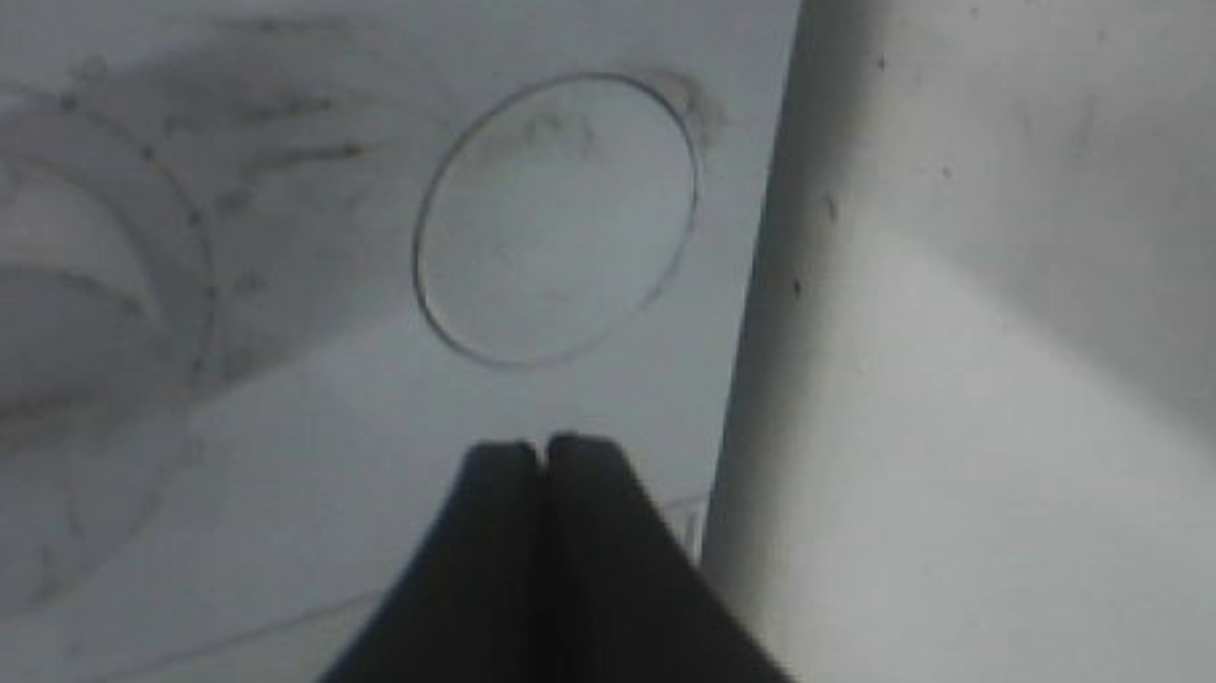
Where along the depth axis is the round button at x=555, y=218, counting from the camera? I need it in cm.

Depth: 15.1 centimeters.

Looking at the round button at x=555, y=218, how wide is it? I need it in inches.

roughly 1.4 inches

